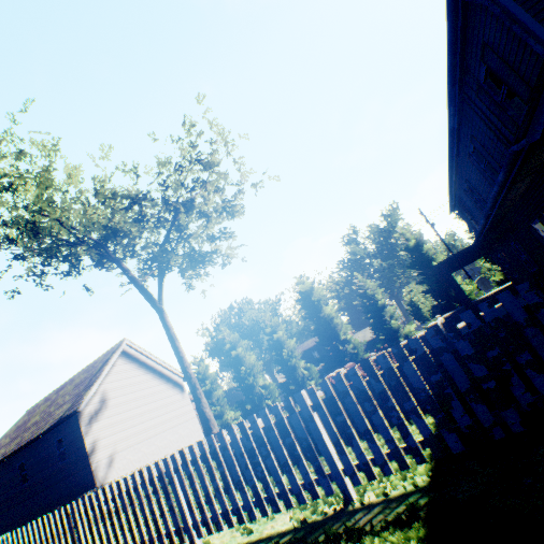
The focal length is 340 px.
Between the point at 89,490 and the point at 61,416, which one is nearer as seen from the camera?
the point at 89,490

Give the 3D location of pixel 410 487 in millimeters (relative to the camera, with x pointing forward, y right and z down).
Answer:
(3916, 1510, 2378)

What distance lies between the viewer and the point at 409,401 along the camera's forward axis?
4037 mm

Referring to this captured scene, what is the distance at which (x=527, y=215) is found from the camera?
12.8 m

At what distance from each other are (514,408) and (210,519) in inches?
170

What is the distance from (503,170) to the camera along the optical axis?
7488 mm

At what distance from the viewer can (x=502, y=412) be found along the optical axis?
12.0 feet

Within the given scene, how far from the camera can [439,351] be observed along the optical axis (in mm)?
3945

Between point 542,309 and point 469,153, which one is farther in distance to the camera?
point 469,153

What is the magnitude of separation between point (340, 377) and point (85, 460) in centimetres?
2332

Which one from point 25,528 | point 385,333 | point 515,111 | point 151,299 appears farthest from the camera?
point 385,333

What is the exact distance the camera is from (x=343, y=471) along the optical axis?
432 centimetres

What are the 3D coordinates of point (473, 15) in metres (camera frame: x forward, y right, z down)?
(7.78, 4.43, -5.67)

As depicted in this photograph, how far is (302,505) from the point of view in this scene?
4.85m

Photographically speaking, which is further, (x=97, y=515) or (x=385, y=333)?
(x=385, y=333)

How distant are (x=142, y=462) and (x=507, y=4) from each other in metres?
28.3

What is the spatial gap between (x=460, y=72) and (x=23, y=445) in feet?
105

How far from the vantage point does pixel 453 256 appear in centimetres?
1597

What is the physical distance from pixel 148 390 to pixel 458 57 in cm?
2779

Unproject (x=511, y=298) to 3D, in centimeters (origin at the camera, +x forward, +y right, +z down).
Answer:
(370, 246, 27)

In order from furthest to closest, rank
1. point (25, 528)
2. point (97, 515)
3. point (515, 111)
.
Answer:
point (515, 111) > point (25, 528) > point (97, 515)

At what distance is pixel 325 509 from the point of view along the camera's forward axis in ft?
14.6

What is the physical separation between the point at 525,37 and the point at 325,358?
29.9 metres
